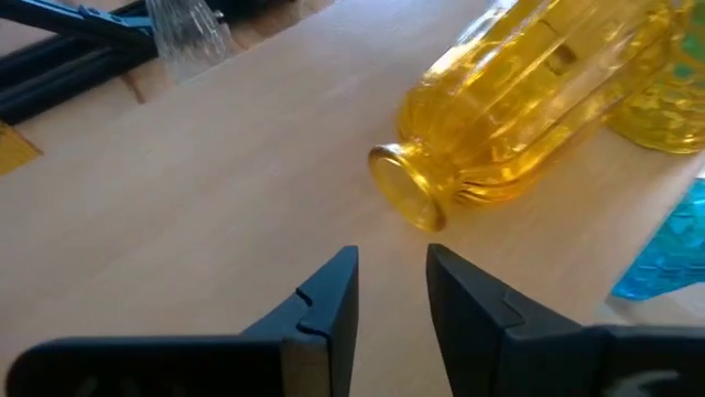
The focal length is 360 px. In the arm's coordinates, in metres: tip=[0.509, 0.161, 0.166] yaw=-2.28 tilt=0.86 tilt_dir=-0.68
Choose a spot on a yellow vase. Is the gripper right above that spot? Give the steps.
Yellow vase: at (546, 61)
Going straight down, the gripper lands at: (390, 284)
Offset right in the image ~ 0.059 m
Offset up in the image ~ 0.071 m
Image right, in the arm's axes = (cos(yaw), sin(yaw)) = (cos(-2.28), sin(-2.28)) = (-0.651, -0.759)
Image up, in the arm's axes = (-sin(yaw), cos(yaw)) = (0.759, -0.651)
Move = offset right * image right + offset up * image up = 0.059 * (-0.651, -0.759) + 0.071 * (0.759, -0.651) = (0.015, -0.091) m
Target = tip + move = (0.509, 0.161) + (0.015, -0.091) = (0.524, 0.070) m
Distance to move = sqrt(0.015**2 + (-0.091)**2) = 0.092 m
Lined up (within 0.02 m)? 0.092 >= 0.02, so no
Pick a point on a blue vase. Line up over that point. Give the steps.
Blue vase: at (666, 269)
Going straight down, the gripper lands at: (390, 284)
Offset right in the image ~ 0.188 m
Offset up in the image ~ 0.035 m
Image right, in the arm's axes = (cos(yaw), sin(yaw)) = (cos(-2.28), sin(-2.28)) = (-0.651, -0.759)
Image up, in the arm's axes = (-sin(yaw), cos(yaw)) = (0.759, -0.651)
Move = offset right * image right + offset up * image up = 0.188 * (-0.651, -0.759) + 0.035 * (0.759, -0.651) = (-0.096, -0.165) m
Target = tip + move = (0.509, 0.161) + (-0.096, -0.165) = (0.413, -0.004) m
Distance to move = sqrt((-0.096)**2 + (-0.165)**2) = 0.191 m
Already lined up (within 0.02 m)? 0.191 >= 0.02, so no
